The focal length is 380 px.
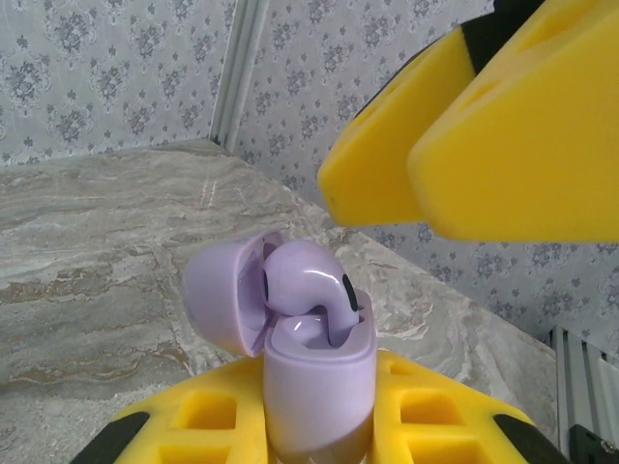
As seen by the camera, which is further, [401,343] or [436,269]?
[436,269]

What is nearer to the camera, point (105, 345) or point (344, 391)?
point (344, 391)

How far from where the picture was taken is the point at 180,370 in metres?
0.33

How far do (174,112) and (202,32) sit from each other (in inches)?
5.92

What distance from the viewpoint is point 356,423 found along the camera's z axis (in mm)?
65

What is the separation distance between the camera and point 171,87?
67.2cm

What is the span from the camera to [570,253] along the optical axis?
575mm

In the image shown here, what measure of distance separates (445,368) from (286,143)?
51.8 centimetres

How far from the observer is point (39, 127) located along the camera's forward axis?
0.52 metres

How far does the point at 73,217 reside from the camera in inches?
17.49

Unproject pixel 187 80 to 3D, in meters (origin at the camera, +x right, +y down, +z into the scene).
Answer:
(-0.234, -0.279, 0.694)

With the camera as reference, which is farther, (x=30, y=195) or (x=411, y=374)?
(x=30, y=195)

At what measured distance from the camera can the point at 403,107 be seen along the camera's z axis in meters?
0.10

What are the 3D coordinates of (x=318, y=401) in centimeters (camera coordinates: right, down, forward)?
(0.1, 2.8, 6.2)

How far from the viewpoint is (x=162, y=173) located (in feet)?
1.96

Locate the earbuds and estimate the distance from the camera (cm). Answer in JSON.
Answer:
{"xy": [305, 275], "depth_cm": 7.3}

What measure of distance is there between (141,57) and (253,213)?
0.30m

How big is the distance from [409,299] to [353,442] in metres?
0.49
